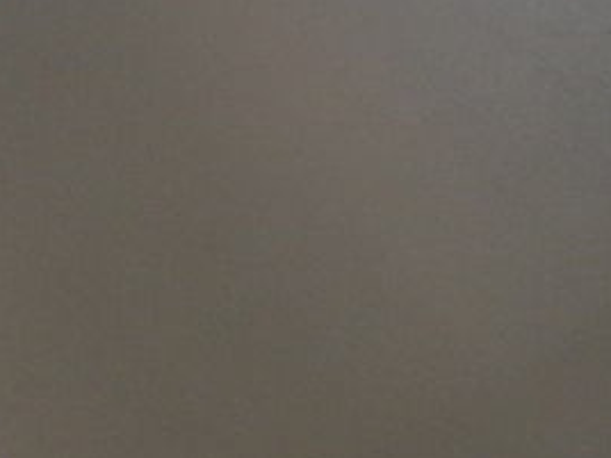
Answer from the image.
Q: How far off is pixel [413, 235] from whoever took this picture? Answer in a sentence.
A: Pixel [413, 235] has a depth from the camera of 19.1 in.
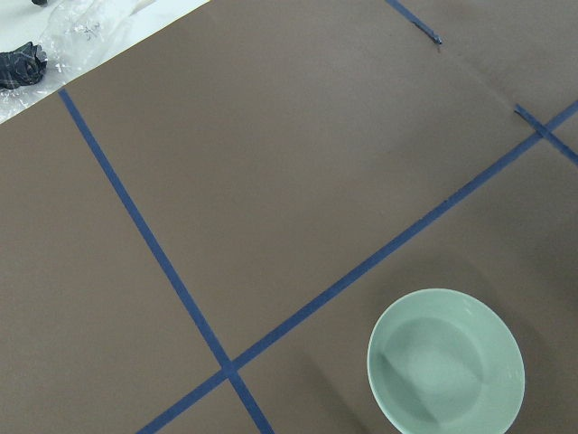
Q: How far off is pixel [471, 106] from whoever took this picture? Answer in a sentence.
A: Pixel [471, 106] has a depth from the camera of 18.1 in.
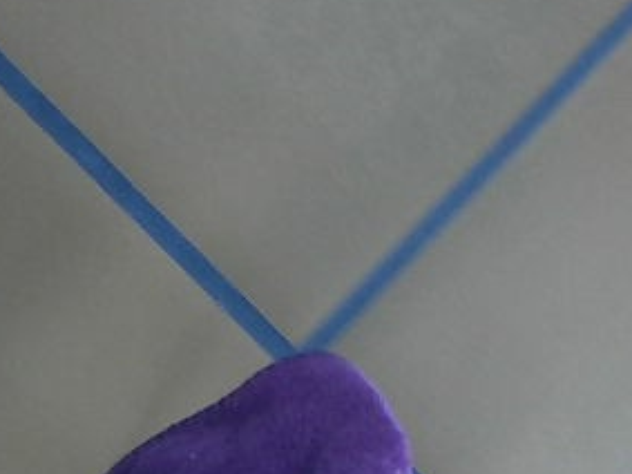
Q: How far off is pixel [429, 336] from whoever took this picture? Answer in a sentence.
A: Pixel [429, 336] has a depth from the camera of 17.5 in.
